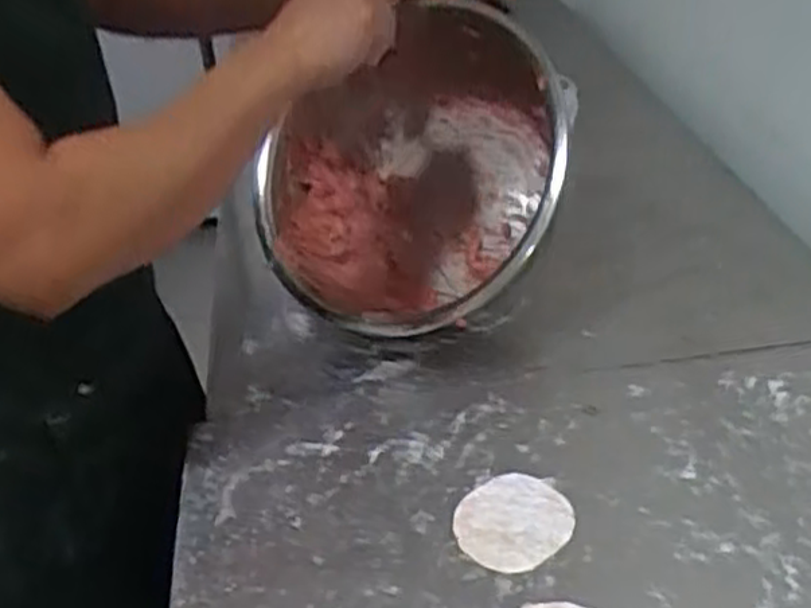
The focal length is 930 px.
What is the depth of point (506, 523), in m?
0.656
